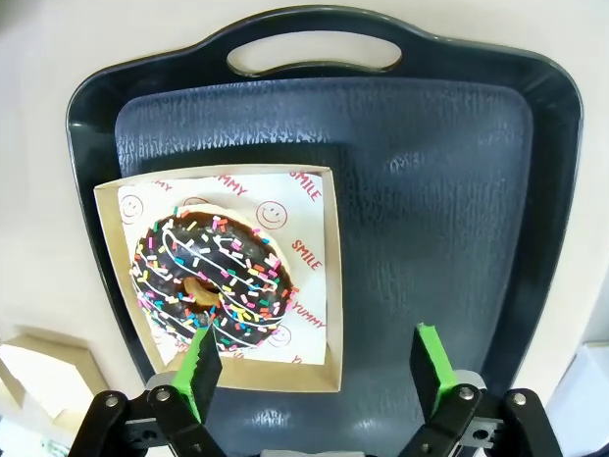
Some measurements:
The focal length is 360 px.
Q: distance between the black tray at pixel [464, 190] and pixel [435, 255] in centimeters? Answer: 4.3 cm
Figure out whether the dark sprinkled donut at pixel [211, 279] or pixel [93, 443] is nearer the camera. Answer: pixel [93, 443]
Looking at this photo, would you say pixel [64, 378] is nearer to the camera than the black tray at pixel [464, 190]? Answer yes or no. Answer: no
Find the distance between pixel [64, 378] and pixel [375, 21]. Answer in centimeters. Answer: 42.6 cm
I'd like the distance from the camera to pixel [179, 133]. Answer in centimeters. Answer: 19.0 cm
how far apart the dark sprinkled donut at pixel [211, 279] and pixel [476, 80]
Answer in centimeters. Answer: 17.4 cm
